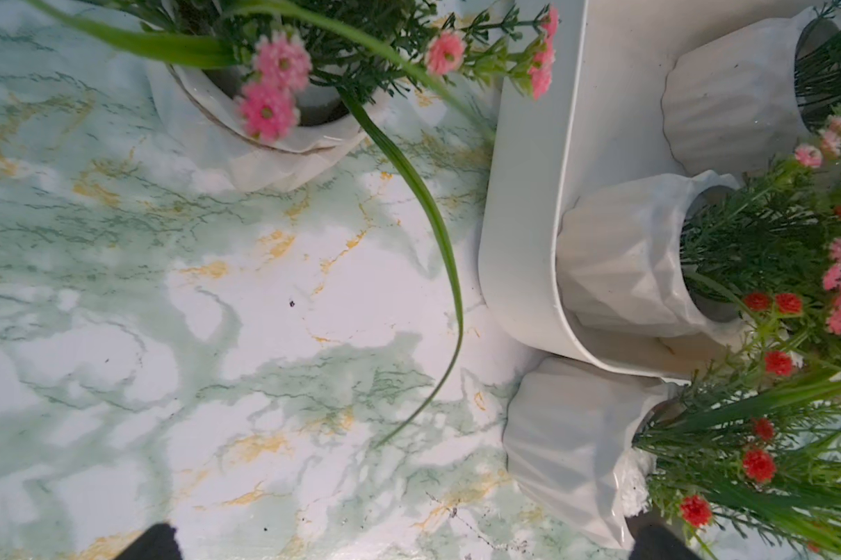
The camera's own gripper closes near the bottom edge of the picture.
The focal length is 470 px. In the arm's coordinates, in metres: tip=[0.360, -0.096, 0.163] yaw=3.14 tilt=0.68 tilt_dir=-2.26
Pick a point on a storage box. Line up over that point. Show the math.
Storage box: pixel (537, 203)
Where the gripper would land: (257, 409)
Error right in the image ≈ 0.115 m
Error up in the image ≈ 0.091 m
Image right, in the arm's axes = (cos(yaw), sin(yaw)) = (cos(3.14), sin(3.14)) = (-1.000, 0.002)
Image up, in the arm's axes = (-sin(yaw), cos(yaw)) = (-0.002, -1.000)
Move = error right × image right + error up × image up = 0.115 × (-1.000, 0.002) + 0.091 × (-0.002, -1.000) = (-0.115, -0.091) m
Goal = tip + move = (0.360, -0.096) + (-0.115, -0.091) = (0.245, -0.187) m
Distance to move = √((-0.115)² + (-0.091)²) = 0.147 m
Already lined up (within 0.02 m)? 0.147 ≥ 0.02, so no
